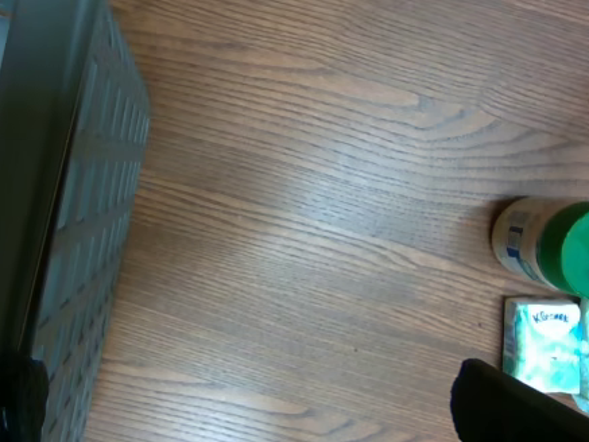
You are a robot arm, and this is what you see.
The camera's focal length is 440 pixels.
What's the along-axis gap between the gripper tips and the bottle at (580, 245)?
The bottle at (580, 245) is 17.9 centimeters ahead.
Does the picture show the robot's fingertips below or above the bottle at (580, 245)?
The robot's fingertips appear below the bottle at (580, 245) in the picture.
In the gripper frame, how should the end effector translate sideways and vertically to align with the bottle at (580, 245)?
It's 22.2 centimeters to the right and 6.8 centimeters down in the gripper's frame.
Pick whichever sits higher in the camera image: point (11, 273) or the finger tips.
In the camera image, point (11, 273) appears higher than the finger tips.
